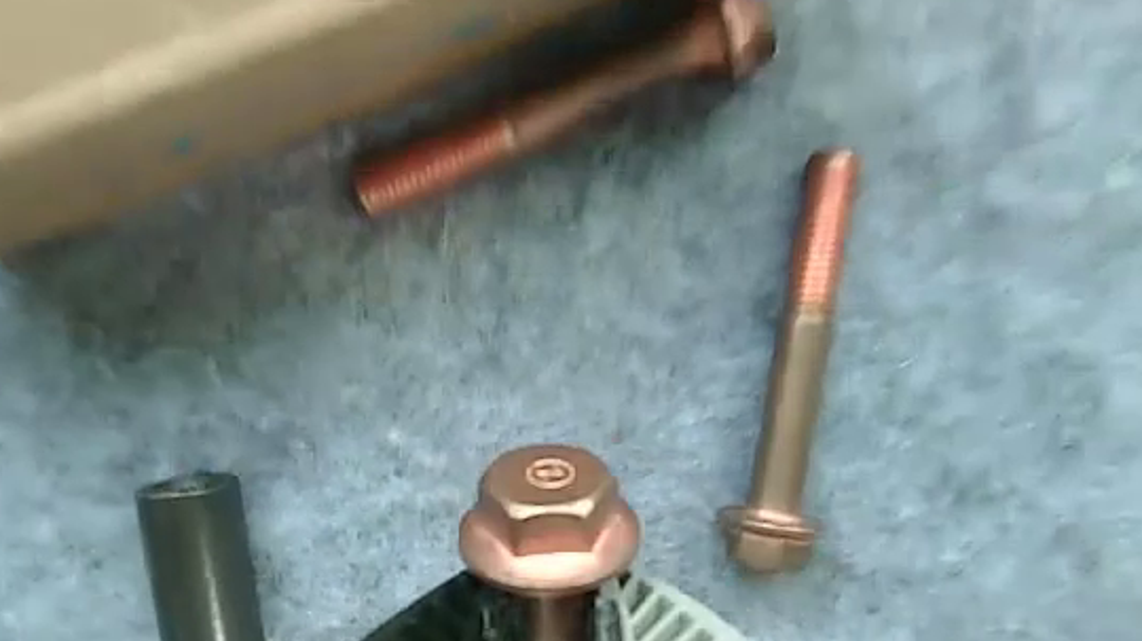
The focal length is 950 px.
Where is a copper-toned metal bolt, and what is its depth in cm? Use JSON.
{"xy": [768, 532], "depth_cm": 17.1}
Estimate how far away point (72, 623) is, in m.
0.18
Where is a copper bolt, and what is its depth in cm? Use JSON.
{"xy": [726, 41], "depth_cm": 15.4}
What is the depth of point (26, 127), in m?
0.12
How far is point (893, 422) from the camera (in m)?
0.18
